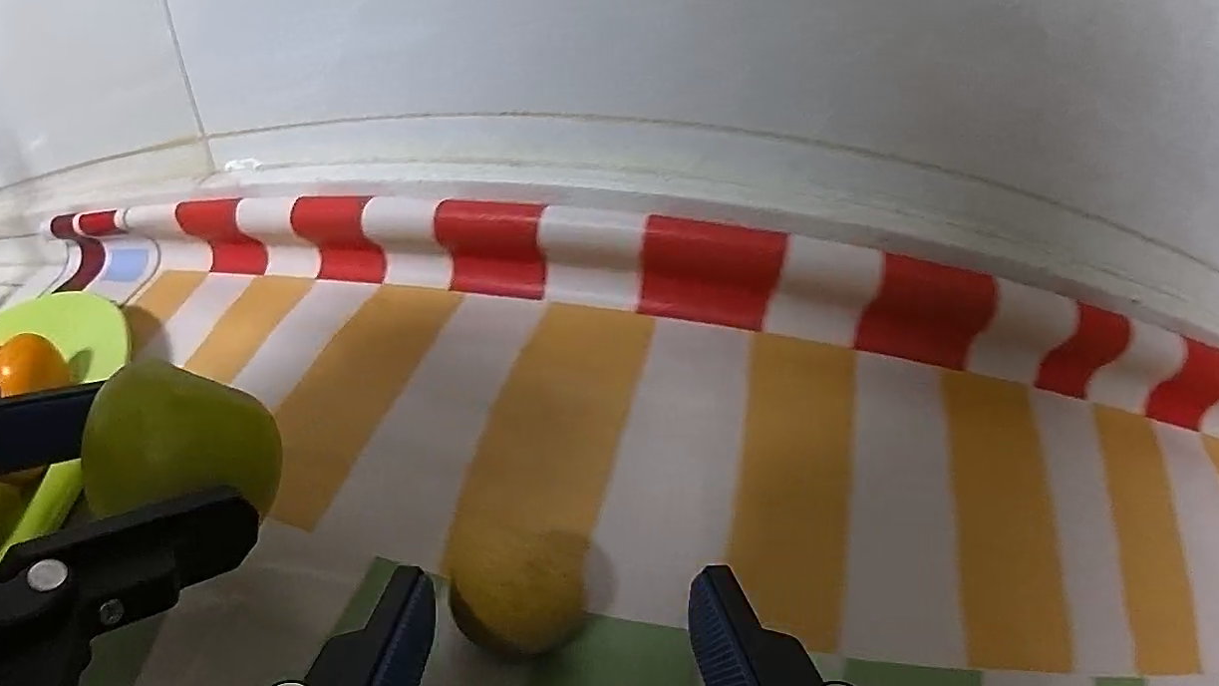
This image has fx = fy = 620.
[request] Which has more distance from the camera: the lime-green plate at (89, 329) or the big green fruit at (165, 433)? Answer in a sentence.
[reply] From the camera's viewpoint, the farther of the big green fruit at (165, 433) and the lime-green plate at (89, 329) is the lime-green plate.
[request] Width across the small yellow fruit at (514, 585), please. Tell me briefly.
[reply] The small yellow fruit at (514, 585) measures 27 mm across.
